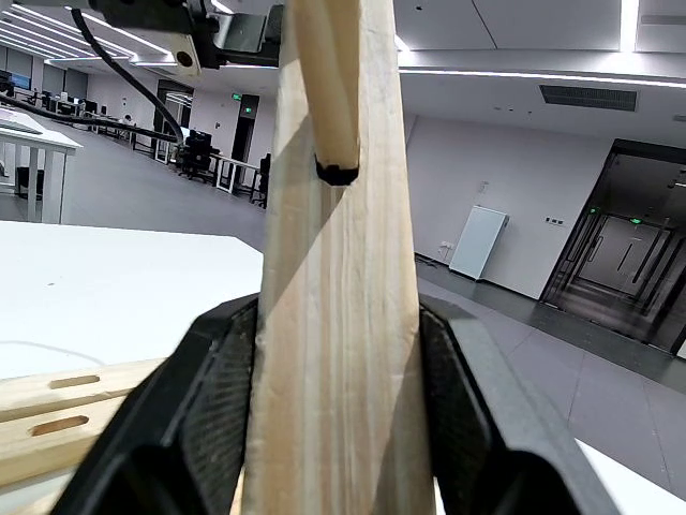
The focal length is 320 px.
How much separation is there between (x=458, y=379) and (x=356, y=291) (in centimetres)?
3.3

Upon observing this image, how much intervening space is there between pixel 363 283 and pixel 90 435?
21.9cm

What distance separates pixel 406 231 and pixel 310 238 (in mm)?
27

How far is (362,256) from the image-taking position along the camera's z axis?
8.6cm

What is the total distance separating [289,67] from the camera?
0.327 ft

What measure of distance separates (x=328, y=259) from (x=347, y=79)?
0.04 metres

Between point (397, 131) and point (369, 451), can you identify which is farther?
point (397, 131)

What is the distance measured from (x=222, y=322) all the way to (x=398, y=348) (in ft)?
0.13

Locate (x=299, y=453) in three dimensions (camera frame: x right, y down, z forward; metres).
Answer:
(-0.009, 0.039, 0.072)

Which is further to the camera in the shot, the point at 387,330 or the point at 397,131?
the point at 397,131

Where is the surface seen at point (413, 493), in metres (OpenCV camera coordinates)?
(0.015, 0.046, 0.070)

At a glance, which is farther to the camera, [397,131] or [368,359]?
[397,131]

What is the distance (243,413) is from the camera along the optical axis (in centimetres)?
7.3

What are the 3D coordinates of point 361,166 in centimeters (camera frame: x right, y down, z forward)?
(0.6, -3.2, 9.5)

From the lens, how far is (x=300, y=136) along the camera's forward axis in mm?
94

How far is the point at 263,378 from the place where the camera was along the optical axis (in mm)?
76

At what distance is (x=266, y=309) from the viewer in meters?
0.08

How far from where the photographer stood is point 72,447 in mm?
191

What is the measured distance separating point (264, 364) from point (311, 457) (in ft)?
0.08

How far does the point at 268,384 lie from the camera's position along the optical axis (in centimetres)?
7.5

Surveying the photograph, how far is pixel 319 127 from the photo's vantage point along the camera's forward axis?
0.259 ft
